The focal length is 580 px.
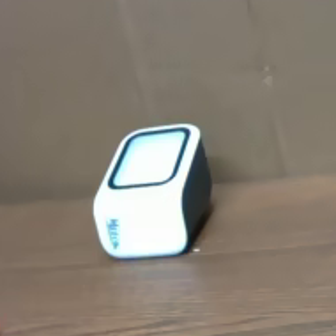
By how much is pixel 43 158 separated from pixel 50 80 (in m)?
0.11

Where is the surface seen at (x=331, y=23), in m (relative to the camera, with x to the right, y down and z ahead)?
(0.162, -0.144, 0.559)

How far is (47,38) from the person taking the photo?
69.8cm

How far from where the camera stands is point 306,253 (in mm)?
477

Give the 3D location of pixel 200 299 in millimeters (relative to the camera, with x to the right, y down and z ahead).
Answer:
(27, 105, 459)

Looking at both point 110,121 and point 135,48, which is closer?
point 135,48

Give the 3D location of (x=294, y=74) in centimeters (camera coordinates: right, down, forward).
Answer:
(13.3, -9.8, 59.7)

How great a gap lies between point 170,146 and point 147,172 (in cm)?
3.9

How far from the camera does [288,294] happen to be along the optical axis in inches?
16.91

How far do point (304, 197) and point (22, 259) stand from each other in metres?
0.30

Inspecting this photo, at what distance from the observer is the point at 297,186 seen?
1.991ft

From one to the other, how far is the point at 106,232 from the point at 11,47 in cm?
28.3

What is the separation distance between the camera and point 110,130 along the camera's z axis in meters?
0.71

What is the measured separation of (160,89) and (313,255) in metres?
0.28

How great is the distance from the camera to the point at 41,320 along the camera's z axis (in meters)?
0.51

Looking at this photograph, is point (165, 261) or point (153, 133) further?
point (153, 133)

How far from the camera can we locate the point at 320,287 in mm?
424

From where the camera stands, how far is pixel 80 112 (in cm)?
72.1

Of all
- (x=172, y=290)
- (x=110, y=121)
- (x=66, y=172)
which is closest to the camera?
(x=172, y=290)

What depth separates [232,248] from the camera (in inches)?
20.57

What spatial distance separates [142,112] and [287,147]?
0.17m

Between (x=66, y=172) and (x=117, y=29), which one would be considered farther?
(x=66, y=172)

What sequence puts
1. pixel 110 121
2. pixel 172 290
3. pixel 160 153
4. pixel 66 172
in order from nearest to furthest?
1. pixel 172 290
2. pixel 160 153
3. pixel 110 121
4. pixel 66 172
